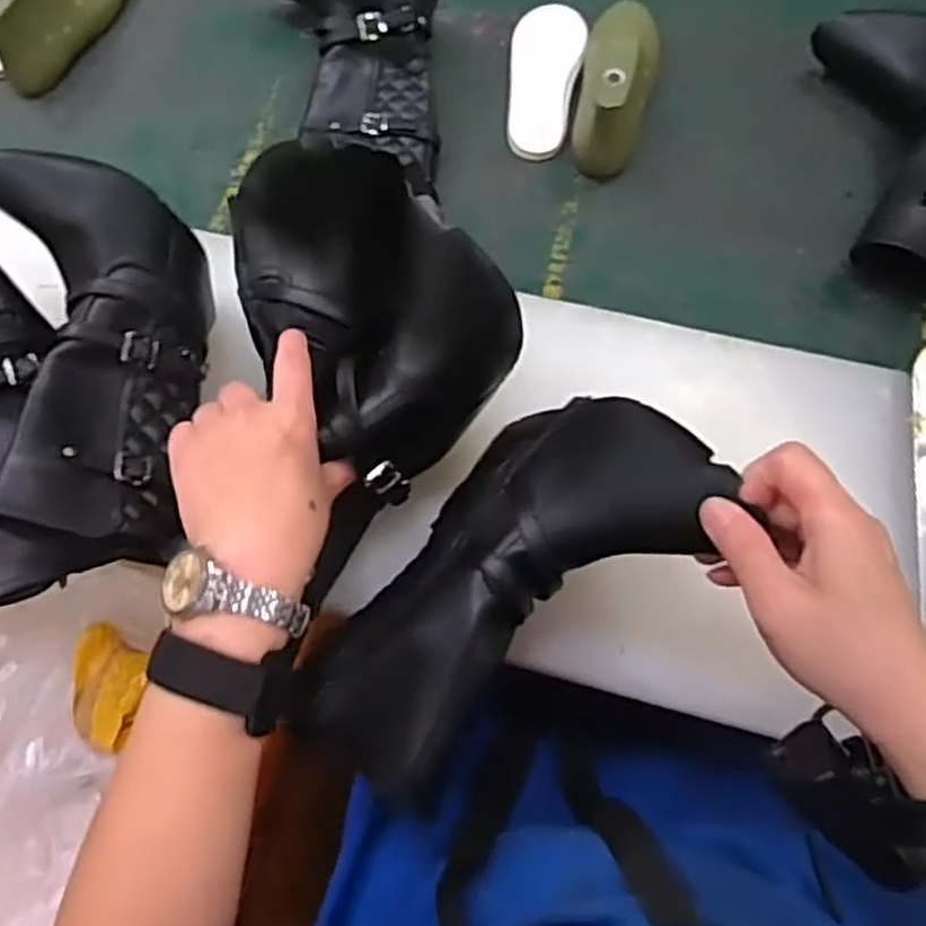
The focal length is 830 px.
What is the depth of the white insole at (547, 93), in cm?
71.5
